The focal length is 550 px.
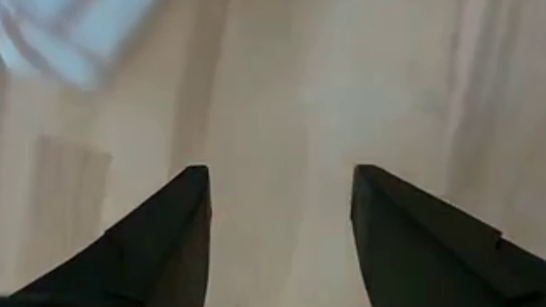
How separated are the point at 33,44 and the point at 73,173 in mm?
70

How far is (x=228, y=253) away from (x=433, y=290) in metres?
0.160

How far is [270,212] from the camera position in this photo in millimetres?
223

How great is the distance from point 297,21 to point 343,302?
0.360ft

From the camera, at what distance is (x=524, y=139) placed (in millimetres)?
195

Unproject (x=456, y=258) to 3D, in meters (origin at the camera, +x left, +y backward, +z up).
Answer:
(-0.022, -0.071, -0.013)

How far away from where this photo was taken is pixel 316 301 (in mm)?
217

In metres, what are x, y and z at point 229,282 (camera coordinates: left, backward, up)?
(0.018, -0.227, -0.052)

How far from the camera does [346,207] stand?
0.213 m

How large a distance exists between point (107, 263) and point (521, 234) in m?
0.166

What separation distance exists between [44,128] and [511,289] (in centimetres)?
23.9

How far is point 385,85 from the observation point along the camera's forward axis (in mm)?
209

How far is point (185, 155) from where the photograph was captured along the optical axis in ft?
0.770

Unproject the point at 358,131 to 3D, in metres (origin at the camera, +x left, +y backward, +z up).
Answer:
(-0.032, -0.212, 0.009)

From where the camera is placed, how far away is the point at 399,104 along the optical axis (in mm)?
208

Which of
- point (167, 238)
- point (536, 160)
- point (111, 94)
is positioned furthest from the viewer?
point (111, 94)

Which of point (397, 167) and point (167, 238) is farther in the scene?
point (397, 167)

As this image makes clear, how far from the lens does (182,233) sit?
0.076 m

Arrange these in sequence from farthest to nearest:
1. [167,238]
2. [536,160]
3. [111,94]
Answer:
[111,94], [536,160], [167,238]

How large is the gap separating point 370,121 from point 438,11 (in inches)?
1.86

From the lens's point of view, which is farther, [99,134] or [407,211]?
[99,134]

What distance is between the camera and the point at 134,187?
24.2 centimetres
